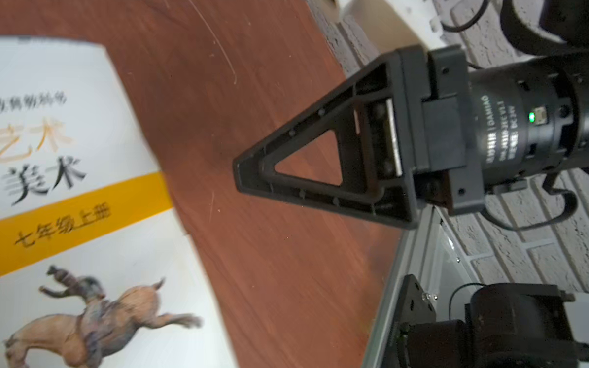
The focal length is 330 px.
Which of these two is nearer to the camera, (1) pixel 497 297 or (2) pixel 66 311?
(2) pixel 66 311

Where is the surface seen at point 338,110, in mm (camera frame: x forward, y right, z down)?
(151, 19, -31)

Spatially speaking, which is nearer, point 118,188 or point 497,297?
point 118,188

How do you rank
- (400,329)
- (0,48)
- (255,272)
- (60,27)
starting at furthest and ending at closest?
(400,329) → (255,272) → (60,27) → (0,48)

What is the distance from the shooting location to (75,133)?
181mm

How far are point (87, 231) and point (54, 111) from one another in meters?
0.07

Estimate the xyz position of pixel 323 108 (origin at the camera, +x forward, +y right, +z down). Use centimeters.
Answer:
(15.5, 1.3, -3.3)

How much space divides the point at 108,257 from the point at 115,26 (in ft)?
0.49

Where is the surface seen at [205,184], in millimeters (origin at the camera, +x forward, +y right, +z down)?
(239, -66, 1)

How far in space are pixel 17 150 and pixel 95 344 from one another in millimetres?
98

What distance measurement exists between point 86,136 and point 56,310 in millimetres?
90

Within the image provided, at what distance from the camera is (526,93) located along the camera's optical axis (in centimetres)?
16.5

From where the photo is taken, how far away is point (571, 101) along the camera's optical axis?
0.548 ft

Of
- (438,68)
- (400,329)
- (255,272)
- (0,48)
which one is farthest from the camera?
(400,329)

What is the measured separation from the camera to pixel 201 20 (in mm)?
292

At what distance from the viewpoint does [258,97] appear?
0.32m

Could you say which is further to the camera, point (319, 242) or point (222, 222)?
point (319, 242)

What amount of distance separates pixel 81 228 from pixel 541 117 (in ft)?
0.77

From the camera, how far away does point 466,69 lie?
14.9cm

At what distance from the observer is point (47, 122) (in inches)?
6.79

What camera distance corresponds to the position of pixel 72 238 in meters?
0.16

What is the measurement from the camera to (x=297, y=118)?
156 millimetres

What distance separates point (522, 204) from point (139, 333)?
0.57 metres
